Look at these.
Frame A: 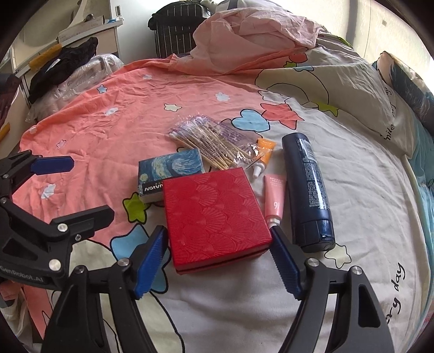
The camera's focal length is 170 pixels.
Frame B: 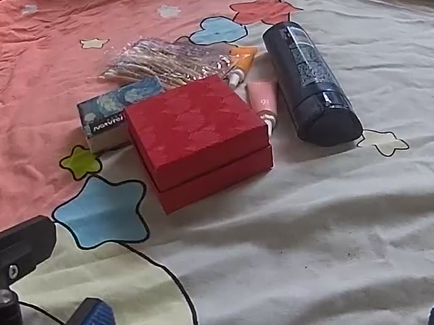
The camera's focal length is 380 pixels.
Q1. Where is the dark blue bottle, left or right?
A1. right

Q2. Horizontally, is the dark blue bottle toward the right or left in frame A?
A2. right

